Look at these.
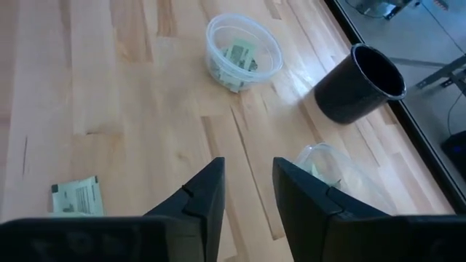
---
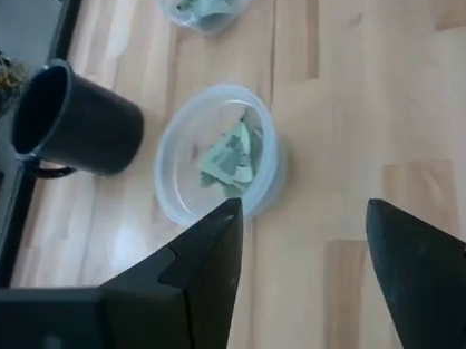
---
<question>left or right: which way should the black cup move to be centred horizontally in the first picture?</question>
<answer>Left</answer>
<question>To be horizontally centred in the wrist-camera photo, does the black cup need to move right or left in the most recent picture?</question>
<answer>Right</answer>
